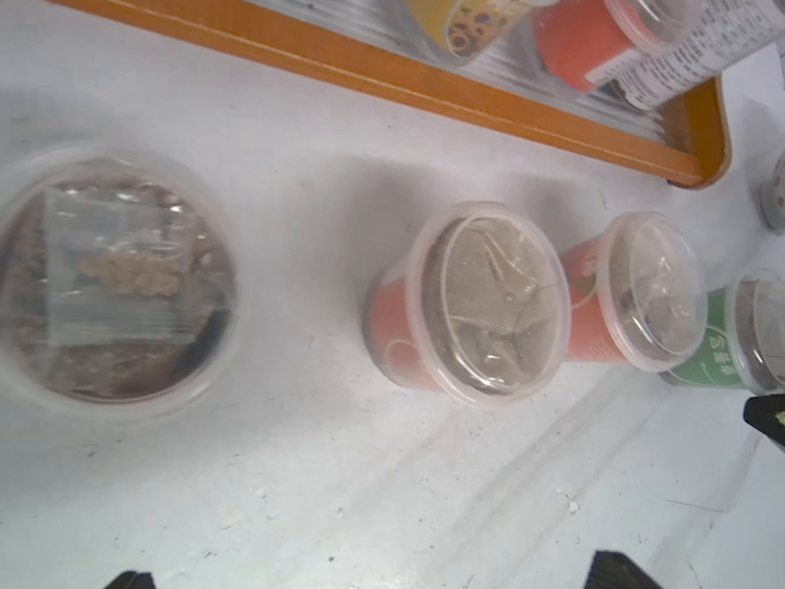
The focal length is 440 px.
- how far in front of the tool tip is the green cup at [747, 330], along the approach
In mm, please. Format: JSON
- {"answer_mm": 177}
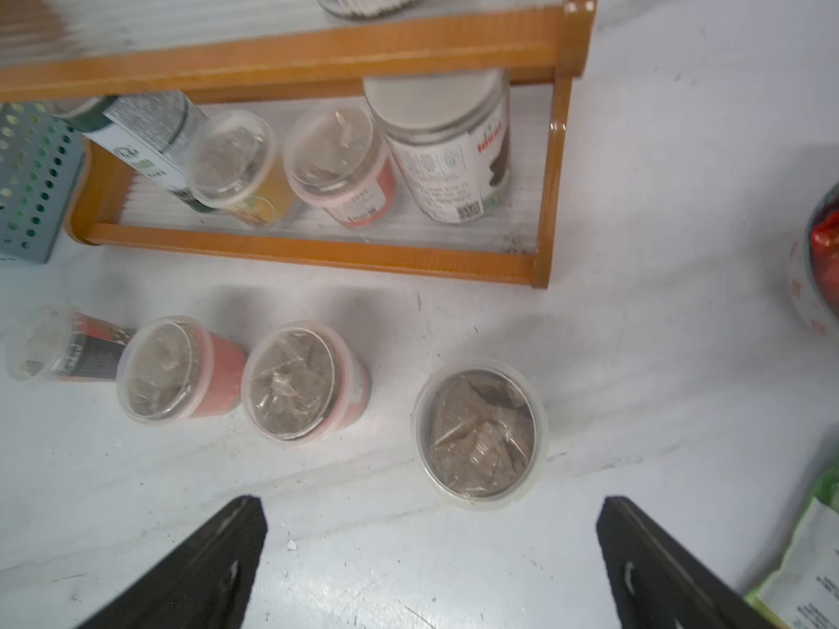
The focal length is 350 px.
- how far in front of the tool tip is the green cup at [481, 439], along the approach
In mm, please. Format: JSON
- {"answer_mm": 84}
